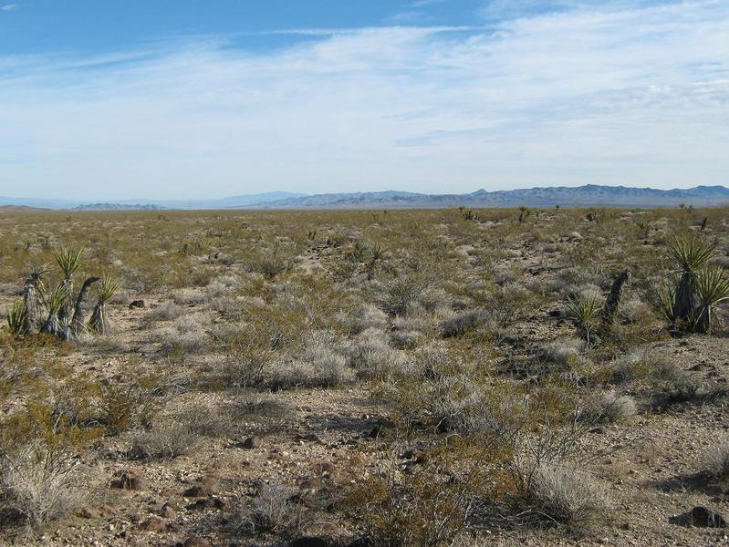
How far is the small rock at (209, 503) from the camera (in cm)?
503.9
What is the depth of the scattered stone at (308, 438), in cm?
661.7
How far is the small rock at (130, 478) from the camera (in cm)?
534.0
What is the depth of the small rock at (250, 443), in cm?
636.7
